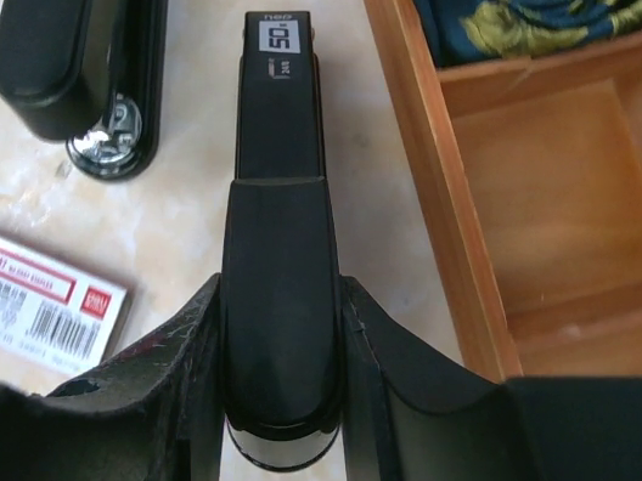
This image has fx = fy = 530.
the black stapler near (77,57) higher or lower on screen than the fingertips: higher
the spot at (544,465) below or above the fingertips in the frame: below
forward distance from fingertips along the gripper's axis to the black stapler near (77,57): 5.2 cm
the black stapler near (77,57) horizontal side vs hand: left
